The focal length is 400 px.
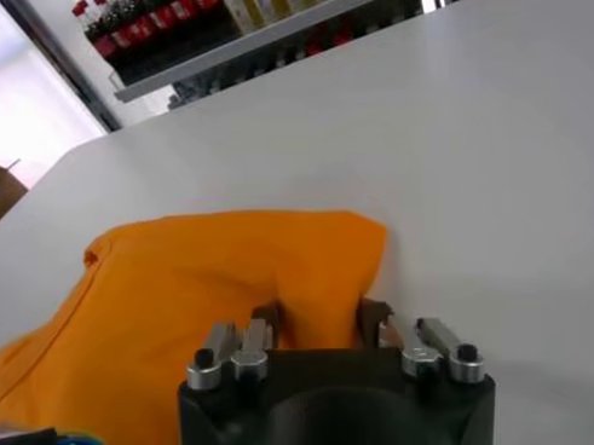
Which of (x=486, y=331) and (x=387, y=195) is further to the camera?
(x=387, y=195)

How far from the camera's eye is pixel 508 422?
0.17 meters

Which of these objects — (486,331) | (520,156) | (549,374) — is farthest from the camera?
(520,156)

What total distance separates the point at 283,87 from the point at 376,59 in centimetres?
11.9

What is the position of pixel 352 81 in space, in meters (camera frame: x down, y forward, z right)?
(-0.153, 0.436, 0.061)

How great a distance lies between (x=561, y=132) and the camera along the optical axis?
263 millimetres

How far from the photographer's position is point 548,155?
0.26 m

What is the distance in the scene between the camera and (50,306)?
388mm

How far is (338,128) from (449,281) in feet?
0.67

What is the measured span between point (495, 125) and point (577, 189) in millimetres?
87

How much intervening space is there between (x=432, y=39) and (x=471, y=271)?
0.30m

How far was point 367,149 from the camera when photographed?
343 mm

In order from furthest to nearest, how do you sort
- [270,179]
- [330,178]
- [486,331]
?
[270,179], [330,178], [486,331]

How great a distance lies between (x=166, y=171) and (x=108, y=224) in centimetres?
8.7

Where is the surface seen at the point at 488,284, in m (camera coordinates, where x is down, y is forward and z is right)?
(0.034, 0.214, 0.105)

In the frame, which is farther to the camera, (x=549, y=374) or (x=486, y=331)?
(x=486, y=331)

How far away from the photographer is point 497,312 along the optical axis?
0.20 m

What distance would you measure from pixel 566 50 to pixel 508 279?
9.07 inches

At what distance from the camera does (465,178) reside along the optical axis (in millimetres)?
273

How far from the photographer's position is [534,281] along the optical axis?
0.671 ft

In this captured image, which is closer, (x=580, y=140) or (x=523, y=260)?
(x=523, y=260)

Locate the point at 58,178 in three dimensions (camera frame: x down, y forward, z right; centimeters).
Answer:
(-6.7, 62.0, -36.0)

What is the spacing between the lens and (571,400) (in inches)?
6.46
